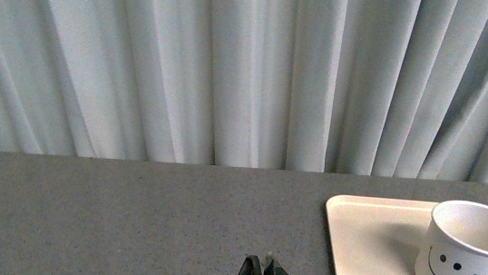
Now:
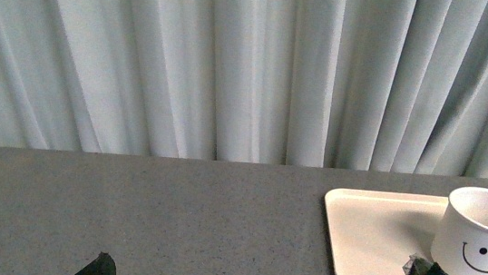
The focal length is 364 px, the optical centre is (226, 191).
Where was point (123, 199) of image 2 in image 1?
[119, 206]
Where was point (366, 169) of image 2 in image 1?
[368, 174]
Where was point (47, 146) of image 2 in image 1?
[41, 151]
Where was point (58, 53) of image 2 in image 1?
[51, 55]
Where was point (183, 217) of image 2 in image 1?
[180, 225]
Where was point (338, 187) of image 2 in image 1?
[340, 193]
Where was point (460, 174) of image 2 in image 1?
[464, 179]
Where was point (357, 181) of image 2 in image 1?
[359, 186]
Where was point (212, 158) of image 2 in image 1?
[210, 162]
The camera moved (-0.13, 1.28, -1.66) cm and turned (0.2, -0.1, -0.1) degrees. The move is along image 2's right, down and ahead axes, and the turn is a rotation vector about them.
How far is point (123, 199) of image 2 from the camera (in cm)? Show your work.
Match in image 1: (119, 206)
Lens distortion: small
Corrected for the turn = (119, 206) rotated by (-0.2, 0.1, 0.1) degrees = (120, 207)
Parallax in y = 207 − 199 = 8 px, too small to triangulate
Estimated depth ≈ 57.3 cm
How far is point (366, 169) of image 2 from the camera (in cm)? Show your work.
Match in image 1: (368, 174)
Lens distortion: small
Corrected for the turn = (368, 174) rotated by (-0.2, 0.1, 0.1) degrees = (369, 176)
Parallax in y = 176 − 169 = 7 px, too small to triangulate
Estimated depth ≈ 66.2 cm
